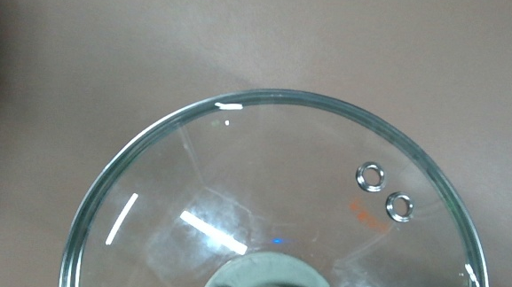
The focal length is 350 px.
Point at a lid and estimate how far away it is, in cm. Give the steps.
Pixel: (180, 211)
Endpoints: (77, 212), (478, 241)
Span in the image = sqrt((478 - 77)^2 + (241 - 212)^2) = 402 px
Actual span ≈ 22.2 cm
Distance = focal length * actual span / span in the image = 350 * 22.2 / 402 = 19.3 cm
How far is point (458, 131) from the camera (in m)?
0.354
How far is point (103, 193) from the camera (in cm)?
19.4
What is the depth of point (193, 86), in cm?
37.8
